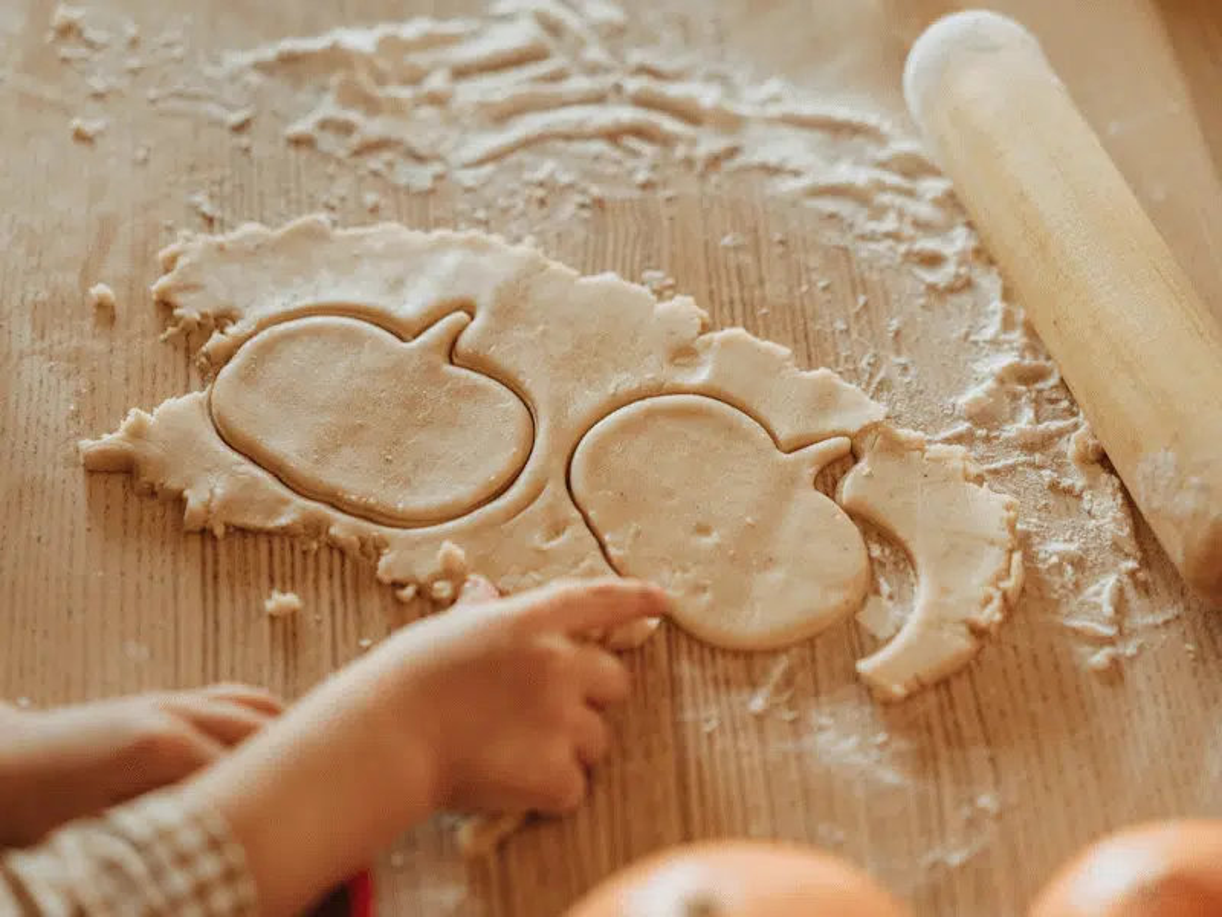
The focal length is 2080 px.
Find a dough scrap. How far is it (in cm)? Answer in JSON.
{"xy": [555, 439], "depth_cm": 62.0}
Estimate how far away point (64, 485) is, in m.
0.621
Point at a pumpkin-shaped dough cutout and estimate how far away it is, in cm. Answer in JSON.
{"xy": [373, 417], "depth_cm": 62.6}
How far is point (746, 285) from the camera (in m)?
0.684
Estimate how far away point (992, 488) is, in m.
0.632
